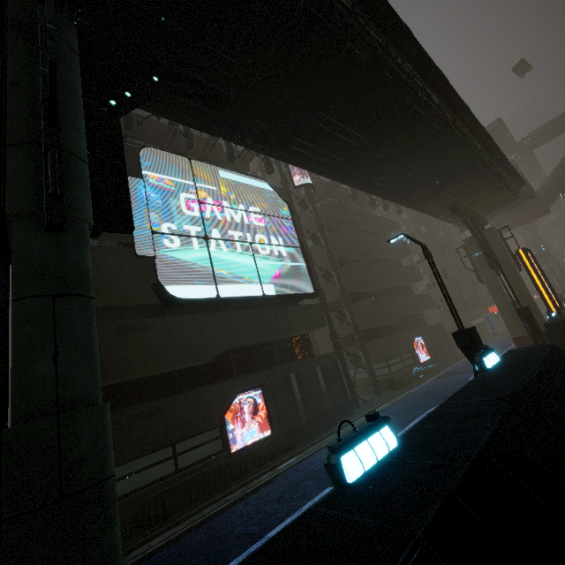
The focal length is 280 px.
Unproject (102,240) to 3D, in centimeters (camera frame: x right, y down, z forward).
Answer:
(-775, -181, 1219)

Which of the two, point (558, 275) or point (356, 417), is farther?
point (558, 275)

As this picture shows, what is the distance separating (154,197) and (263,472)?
12267mm

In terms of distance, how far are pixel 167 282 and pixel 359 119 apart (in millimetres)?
9680

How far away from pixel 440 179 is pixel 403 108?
7566 mm

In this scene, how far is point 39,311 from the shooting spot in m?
2.68

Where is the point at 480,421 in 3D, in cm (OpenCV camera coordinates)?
(275, 193, 392)

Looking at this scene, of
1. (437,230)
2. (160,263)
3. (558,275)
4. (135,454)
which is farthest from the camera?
(558,275)

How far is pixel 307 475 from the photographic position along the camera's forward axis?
9.19 metres

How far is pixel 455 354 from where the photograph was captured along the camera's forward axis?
87.4 feet

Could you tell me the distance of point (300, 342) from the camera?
55.3ft

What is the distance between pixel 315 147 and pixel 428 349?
64.9 feet

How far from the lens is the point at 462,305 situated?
3219cm

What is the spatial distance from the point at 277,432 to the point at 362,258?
55.9ft

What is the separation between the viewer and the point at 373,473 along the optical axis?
3.28 metres

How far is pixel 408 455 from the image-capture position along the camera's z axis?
3.48m

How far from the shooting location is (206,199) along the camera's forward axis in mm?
14594

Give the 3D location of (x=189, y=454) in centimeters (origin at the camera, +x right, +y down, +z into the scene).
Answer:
(-335, 618, 1016)

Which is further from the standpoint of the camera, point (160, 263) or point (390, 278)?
point (390, 278)

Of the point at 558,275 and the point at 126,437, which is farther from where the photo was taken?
the point at 558,275

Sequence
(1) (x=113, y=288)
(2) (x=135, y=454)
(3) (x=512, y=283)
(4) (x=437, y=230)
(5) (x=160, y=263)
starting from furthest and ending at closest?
(4) (x=437, y=230) → (3) (x=512, y=283) → (5) (x=160, y=263) → (1) (x=113, y=288) → (2) (x=135, y=454)

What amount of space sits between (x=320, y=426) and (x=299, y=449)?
199 centimetres

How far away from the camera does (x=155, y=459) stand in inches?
374
